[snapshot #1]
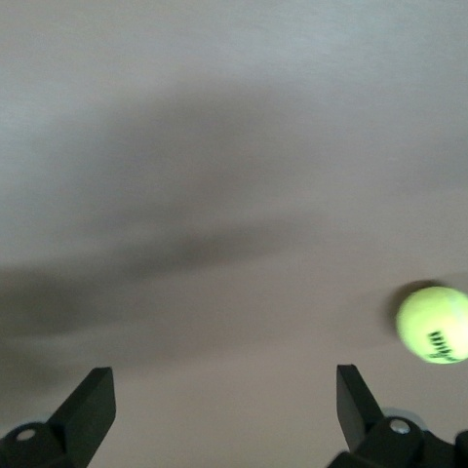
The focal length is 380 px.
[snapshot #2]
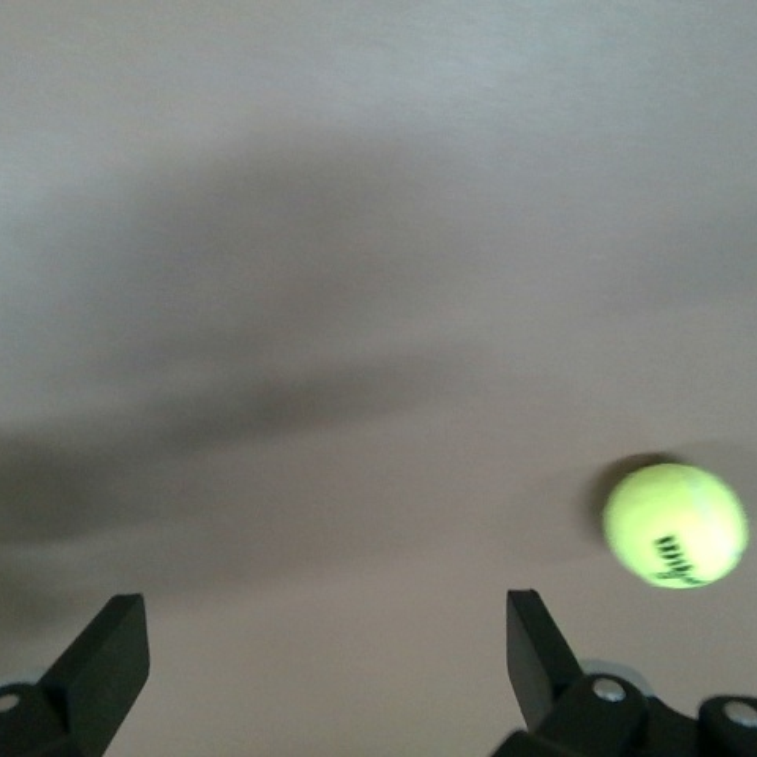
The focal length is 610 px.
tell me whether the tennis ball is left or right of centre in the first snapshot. Right
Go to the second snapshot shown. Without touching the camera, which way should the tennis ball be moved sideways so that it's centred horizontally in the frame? Left
